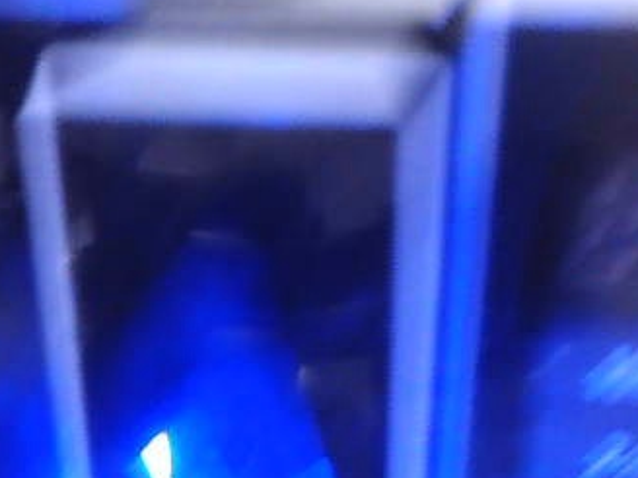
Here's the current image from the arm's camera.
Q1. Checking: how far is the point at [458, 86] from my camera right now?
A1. 4.3 inches

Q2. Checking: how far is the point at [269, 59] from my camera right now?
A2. 3.9 inches

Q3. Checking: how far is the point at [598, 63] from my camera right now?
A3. 4.2 inches

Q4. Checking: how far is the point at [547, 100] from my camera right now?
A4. 4.3 inches

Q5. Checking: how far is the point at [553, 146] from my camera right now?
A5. 4.4 inches

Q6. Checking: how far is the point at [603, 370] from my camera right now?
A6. 4.8 inches

